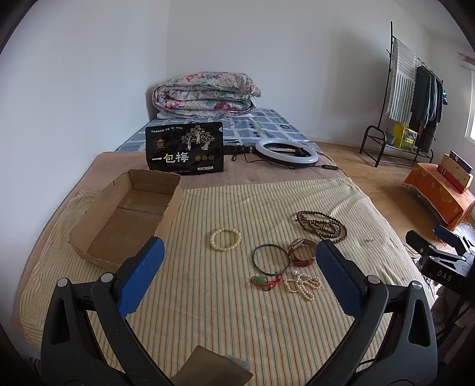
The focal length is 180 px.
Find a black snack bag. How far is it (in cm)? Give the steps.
Location: (187, 149)
Endpoints: (183, 123), (185, 175)
Apparent span = √((185 - 183)² + (175 - 123)²) = 52 px
Real span ≈ 15.5 cm
Distance from the camera = focal length · real span / apparent span = 180 · 15.5 / 52 = 53.7 cm
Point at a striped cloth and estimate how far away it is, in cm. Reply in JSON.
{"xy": [202, 298], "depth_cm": 24.6}
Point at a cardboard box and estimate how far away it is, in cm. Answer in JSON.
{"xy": [137, 207], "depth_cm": 39.3}
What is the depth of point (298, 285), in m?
0.268
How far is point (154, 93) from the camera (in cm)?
101.4
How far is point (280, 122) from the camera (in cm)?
125.2
